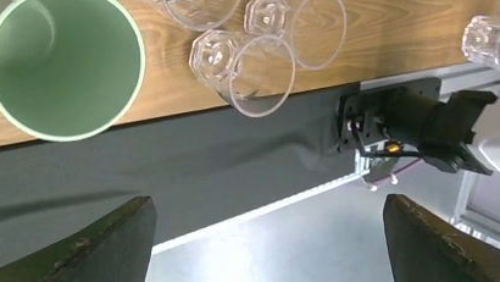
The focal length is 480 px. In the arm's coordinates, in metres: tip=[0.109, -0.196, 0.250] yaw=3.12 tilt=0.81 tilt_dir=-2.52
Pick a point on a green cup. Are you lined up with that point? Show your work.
Green cup: pixel (62, 60)
Going straight down, the gripper lands at: (37, 56)
Error right in the image ≈ 0.011 m
Error up in the image ≈ -0.001 m
Image right, in the arm's axes = (cos(yaw), sin(yaw)) = (cos(3.12), sin(3.12)) = (-1.000, 0.022)
Image up, in the arm's axes = (-sin(yaw), cos(yaw)) = (-0.022, -1.000)
Move = error right × image right + error up × image up = 0.011 × (-1.000, 0.022) + (-0.001) × (-0.022, -1.000) = (-0.011, 0.001) m
Target = tip + move = (0.109, -0.196) + (-0.011, 0.001) = (0.098, -0.195) m
Length of the move = √((-0.011)² + 0.001²) = 0.011 m
Lined up (within 0.02 m)? 0.011 < 0.02, so yes
